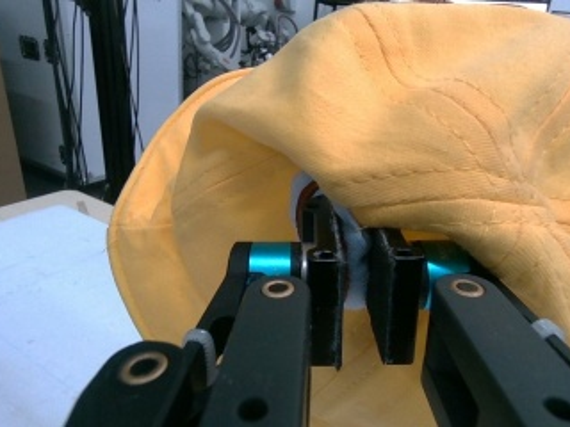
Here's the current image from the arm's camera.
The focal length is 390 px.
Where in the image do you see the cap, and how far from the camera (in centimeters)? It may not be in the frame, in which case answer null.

(465, 134), 8.5 centimetres

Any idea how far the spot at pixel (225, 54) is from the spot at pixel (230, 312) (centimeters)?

293.1

